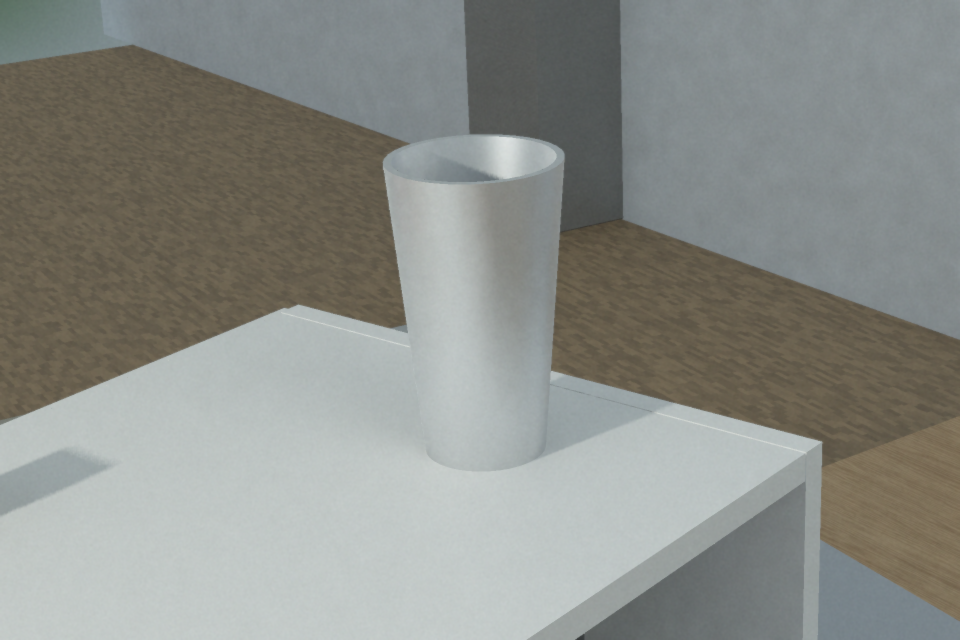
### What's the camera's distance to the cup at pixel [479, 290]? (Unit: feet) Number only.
2.3

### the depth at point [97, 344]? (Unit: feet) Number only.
11.3

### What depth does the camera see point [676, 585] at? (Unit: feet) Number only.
2.6

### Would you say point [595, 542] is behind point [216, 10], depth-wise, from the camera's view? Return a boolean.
false

